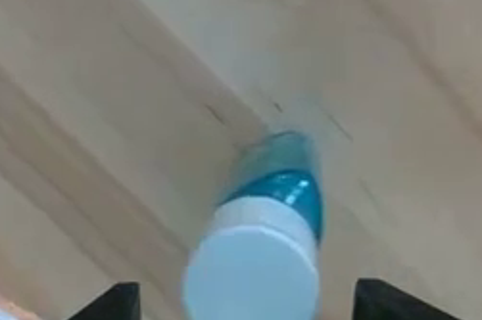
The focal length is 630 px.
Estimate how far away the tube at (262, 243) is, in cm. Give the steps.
Physical size ≈ 2.0 cm
Opposite edges: (200, 239), (319, 247)
Apparent size = √((319 − 200)² + (247 − 239)²) = 119 px
Distance = focal length × physical size ÷ apparent size = 630 × 2.0 ÷ 119 = 10.6 cm
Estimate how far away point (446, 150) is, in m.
0.175
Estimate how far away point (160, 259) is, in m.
0.196
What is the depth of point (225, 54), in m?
0.178
